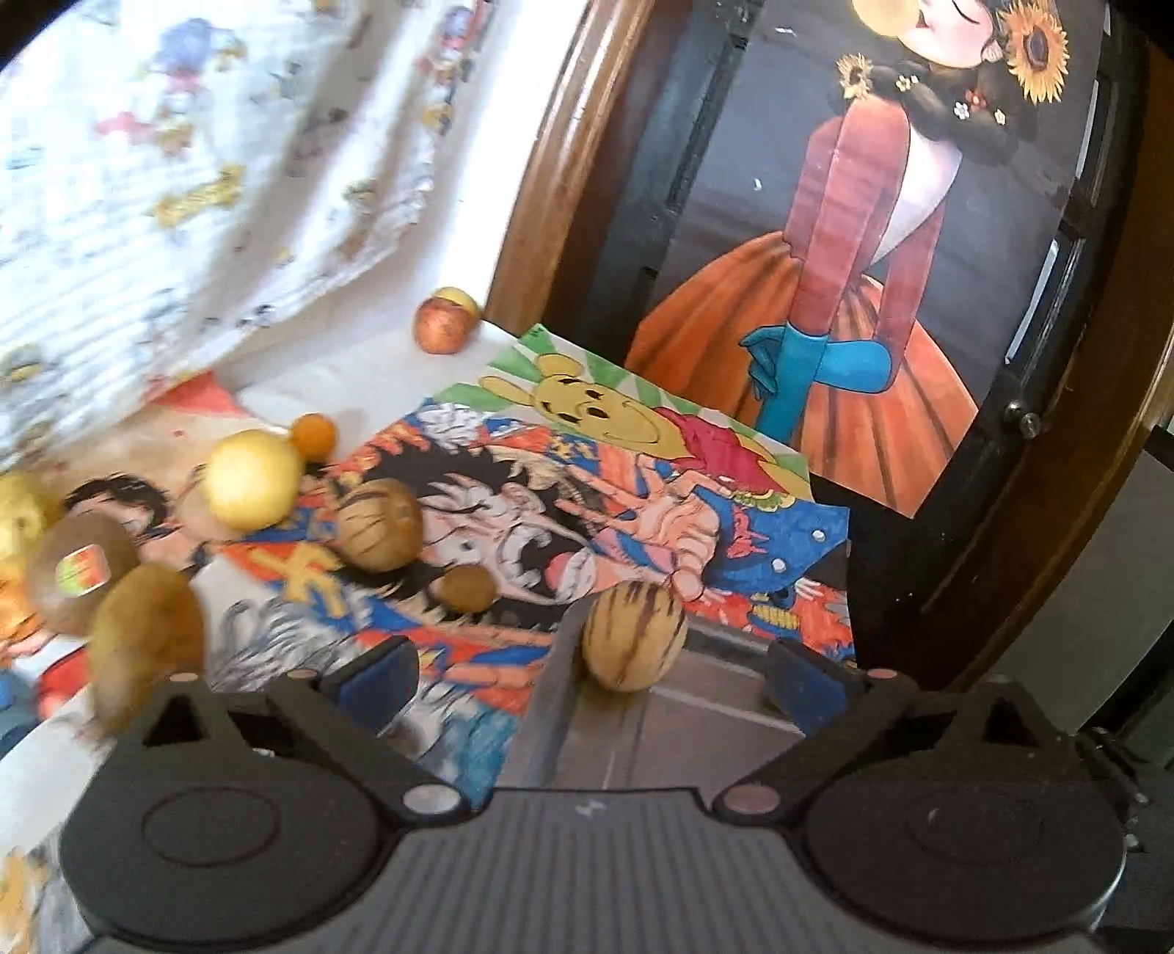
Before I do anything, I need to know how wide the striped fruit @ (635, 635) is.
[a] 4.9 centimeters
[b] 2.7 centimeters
[a]
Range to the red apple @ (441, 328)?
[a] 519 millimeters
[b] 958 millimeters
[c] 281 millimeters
[a]
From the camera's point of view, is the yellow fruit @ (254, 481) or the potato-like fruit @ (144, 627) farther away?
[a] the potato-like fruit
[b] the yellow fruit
[b]
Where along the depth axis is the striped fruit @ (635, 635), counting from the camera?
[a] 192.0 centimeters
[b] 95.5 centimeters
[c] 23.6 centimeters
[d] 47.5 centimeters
[c]
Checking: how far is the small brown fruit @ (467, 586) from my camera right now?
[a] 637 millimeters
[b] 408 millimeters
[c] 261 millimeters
[c]
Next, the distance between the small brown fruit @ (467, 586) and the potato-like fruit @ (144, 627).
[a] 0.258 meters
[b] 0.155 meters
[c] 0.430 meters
[b]
